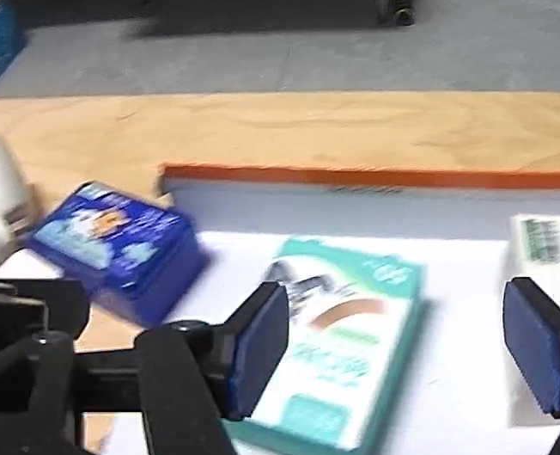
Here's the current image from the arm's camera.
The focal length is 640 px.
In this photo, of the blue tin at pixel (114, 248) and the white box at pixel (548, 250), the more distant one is the blue tin.
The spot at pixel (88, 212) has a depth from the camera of 34.7 cm.
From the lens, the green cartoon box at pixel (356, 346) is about 26.1 cm away.
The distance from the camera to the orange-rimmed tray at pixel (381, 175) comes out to 31.7 cm.
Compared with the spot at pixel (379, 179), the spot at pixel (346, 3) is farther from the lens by 106.8 cm.
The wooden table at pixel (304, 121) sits 43.8 cm from the camera.
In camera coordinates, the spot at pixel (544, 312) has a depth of 10.7 cm.
